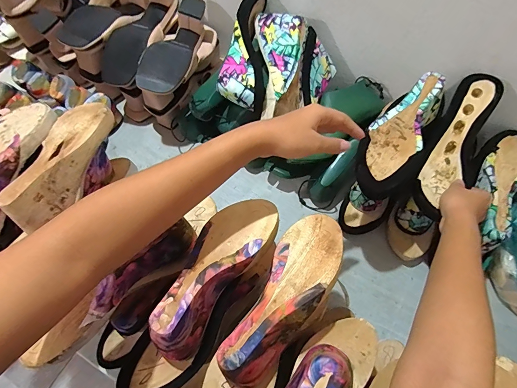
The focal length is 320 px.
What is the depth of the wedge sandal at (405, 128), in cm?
46.7
